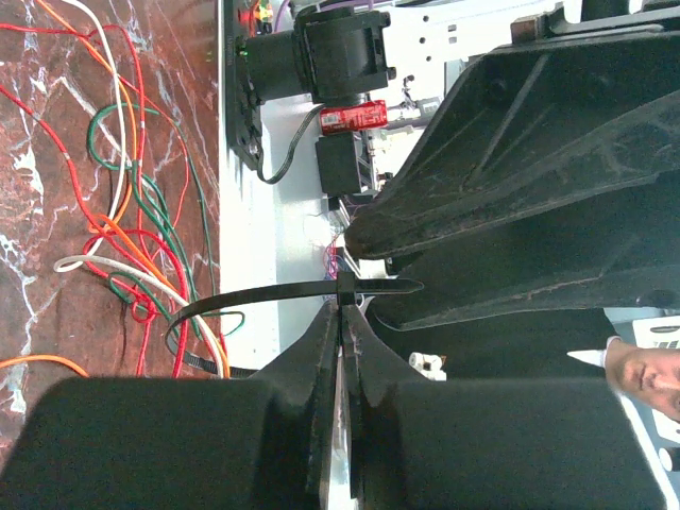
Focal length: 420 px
**Question:** what is distance of point (657, 294) to the camera
**Answer:** 11.3 cm

**Question:** what is distance of point (277, 104) to the camera
**Answer:** 56.1 cm

**Question:** what is distance of point (187, 205) to the camera
**Answer:** 29.8 cm

**Question:** what is distance of point (291, 224) to the camera
**Answer:** 55.7 cm

